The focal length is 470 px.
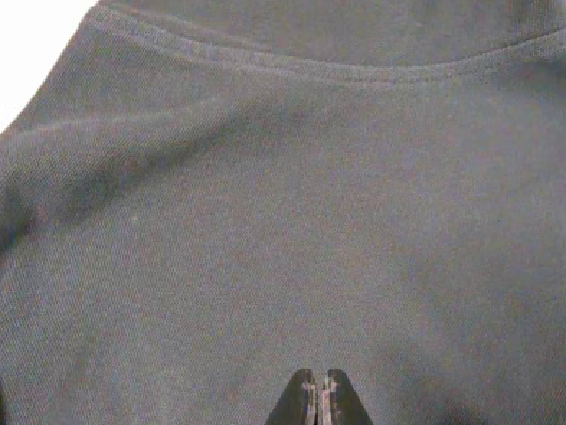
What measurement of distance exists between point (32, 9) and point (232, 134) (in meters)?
0.095

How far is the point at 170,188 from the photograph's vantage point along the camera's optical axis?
0.598 feet

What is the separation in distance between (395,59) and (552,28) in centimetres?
7.6

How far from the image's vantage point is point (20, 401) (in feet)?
0.541

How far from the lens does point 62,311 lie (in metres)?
0.172

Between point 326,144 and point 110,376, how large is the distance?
116 millimetres

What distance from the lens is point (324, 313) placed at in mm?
170

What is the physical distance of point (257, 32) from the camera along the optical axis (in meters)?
0.196

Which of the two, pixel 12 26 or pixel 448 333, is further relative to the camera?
pixel 12 26

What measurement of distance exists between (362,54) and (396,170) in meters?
0.052

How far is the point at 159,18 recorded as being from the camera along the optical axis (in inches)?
7.75

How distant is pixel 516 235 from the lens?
0.178 m

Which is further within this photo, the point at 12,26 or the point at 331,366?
the point at 12,26

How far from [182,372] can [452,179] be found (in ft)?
0.416

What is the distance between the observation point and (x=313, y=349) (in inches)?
6.57

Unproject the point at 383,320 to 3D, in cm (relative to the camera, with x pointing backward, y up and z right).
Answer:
(-16.7, -3.9, 3.7)

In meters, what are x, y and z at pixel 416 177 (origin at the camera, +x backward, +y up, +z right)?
(-0.184, 0.014, 0.054)

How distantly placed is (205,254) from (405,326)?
0.257 ft

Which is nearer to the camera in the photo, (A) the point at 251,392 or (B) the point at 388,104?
(A) the point at 251,392

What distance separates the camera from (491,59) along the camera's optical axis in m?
0.197

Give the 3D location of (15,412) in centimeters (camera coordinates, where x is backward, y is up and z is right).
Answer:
(-16.4, -6.8, -9.1)
